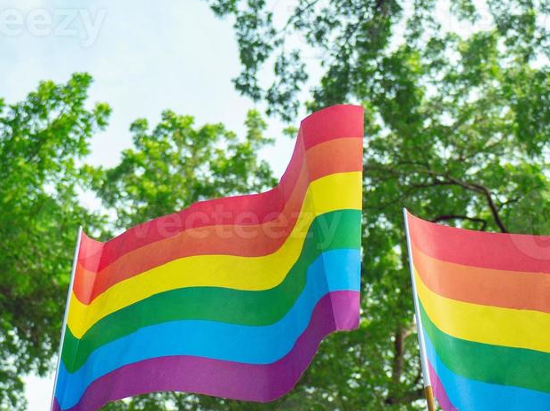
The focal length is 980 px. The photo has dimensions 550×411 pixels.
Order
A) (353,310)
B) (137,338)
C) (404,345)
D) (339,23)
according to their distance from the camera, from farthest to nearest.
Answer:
(404,345)
(339,23)
(137,338)
(353,310)

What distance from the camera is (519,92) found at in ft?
49.2

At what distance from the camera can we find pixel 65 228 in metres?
14.8

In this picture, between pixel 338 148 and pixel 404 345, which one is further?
pixel 404 345

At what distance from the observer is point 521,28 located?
13714mm

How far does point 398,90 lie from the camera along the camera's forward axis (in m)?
13.3

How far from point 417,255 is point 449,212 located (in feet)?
33.3

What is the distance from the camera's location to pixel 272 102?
1369cm

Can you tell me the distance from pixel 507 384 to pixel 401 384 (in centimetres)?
1305

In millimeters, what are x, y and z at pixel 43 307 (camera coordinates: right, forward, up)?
(-3455, 14712, -1537)

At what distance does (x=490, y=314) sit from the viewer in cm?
464

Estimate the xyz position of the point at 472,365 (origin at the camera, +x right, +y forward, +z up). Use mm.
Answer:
(930, 4574, -754)

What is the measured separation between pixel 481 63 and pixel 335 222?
11.6 m

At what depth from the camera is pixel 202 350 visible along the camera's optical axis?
501 centimetres

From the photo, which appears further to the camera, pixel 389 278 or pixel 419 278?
pixel 389 278

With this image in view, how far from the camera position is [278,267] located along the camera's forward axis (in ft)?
16.4

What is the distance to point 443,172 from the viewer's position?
14.4m

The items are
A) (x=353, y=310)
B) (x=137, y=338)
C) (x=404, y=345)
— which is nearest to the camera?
(x=353, y=310)

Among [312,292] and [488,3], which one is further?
[488,3]

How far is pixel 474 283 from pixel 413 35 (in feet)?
33.5

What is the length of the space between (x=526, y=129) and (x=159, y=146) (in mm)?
10372

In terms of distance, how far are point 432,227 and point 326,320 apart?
0.76 m

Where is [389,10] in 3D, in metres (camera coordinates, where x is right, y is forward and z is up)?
(1.62, 13.93, 2.75)
